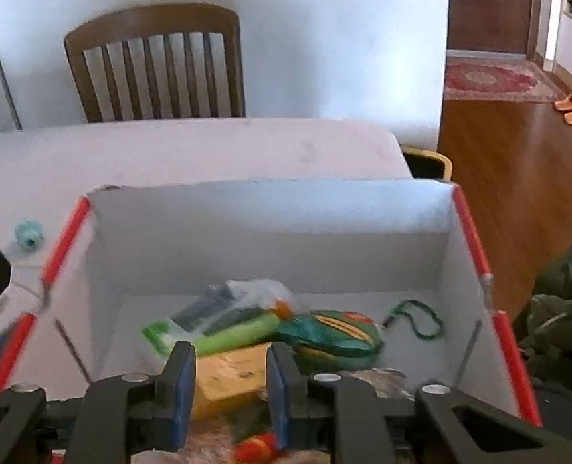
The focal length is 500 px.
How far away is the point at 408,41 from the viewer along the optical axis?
1.257 meters

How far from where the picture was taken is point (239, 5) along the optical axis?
3.944 feet

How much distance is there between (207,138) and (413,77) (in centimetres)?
88.8

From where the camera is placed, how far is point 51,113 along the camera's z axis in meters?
1.387

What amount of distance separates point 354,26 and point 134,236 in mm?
1059

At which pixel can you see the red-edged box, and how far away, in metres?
(436, 246), 0.380 metres

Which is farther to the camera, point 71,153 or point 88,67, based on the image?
point 88,67

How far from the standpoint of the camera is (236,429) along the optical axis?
29.4 centimetres

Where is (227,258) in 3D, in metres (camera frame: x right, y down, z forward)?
(-0.046, 0.021, 0.393)

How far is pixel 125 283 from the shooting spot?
41.3 cm

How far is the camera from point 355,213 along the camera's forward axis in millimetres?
366

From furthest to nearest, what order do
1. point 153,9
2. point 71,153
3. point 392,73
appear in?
point 392,73 > point 153,9 > point 71,153

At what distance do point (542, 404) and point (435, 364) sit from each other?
298mm

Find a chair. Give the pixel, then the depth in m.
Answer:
(159, 63), 1.214 m

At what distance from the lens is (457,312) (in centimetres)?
33.8

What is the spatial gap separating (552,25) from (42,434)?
3159mm

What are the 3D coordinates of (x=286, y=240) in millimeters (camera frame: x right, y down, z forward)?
(1, 6, 383)

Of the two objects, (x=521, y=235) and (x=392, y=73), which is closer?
(x=392, y=73)

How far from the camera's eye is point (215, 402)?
282 millimetres
